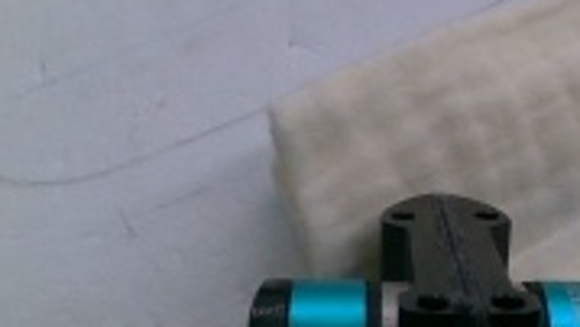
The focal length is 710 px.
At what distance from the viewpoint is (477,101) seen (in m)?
0.10

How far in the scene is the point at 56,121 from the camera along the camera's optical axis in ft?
0.45

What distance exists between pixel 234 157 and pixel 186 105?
15 mm

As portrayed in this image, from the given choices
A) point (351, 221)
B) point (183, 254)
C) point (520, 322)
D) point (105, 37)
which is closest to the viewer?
point (520, 322)

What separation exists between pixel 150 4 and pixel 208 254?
0.188 feet

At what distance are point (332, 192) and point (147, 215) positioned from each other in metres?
0.04

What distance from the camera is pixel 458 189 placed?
100 millimetres

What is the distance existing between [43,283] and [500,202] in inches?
2.94

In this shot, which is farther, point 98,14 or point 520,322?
point 98,14

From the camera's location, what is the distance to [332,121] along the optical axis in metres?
0.10

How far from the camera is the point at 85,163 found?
13.1 centimetres

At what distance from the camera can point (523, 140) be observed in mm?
101

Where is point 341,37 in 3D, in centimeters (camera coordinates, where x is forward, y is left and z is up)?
(14.2, -1.1, 2.5)

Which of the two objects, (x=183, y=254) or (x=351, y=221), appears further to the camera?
(x=183, y=254)

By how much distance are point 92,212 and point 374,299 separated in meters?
0.06

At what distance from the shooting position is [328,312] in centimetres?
8.0

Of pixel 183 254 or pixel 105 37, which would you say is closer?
pixel 183 254

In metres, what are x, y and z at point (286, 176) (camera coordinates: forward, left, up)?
(0.100, 0.000, -0.002)

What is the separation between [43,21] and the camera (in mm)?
148

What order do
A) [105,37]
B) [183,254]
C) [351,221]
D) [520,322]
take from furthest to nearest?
[105,37], [183,254], [351,221], [520,322]

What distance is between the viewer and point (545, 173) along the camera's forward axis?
10.2 centimetres

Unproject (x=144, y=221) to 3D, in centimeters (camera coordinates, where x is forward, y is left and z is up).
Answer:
(12.4, 2.5, -1.0)

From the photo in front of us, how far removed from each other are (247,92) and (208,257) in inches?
1.35
